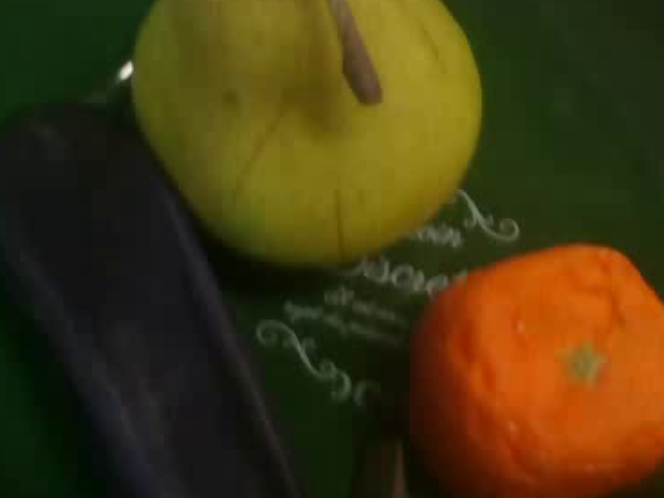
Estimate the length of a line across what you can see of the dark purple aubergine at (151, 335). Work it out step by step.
Real span ≈ 3.4 cm
Opposite edges: (65, 377), (221, 302)
Span in the image = √((221 - 65)² + (377 - 302)²) = 173 px
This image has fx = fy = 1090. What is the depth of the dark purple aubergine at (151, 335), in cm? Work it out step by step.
Distance from the camera = focal length · real span / span in the image = 1090 · 3.4 / 173 = 21.4 cm
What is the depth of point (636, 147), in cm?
28.5
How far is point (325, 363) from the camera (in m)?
0.263
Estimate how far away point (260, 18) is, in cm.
20.3
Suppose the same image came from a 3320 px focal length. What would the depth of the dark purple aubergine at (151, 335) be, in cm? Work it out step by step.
Distance from the camera = focal length · real span / span in the image = 3320 · 3.4 / 173 = 65.2 cm
